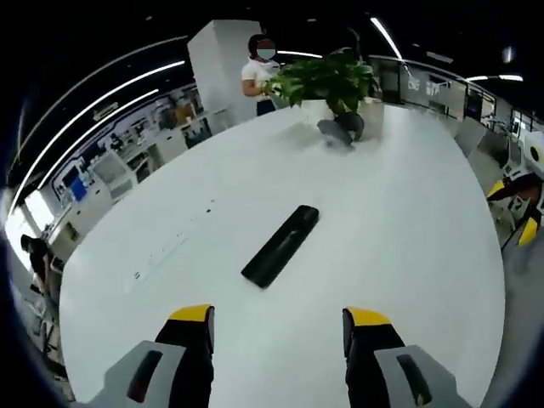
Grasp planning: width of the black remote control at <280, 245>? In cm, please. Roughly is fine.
Approximately 4 centimeters.
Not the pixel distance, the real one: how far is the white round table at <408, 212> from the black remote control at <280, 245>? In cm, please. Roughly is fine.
Approximately 23 centimeters.
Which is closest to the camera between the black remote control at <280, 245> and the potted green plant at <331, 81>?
The black remote control.
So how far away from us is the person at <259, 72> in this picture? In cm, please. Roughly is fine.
Approximately 100 centimeters.
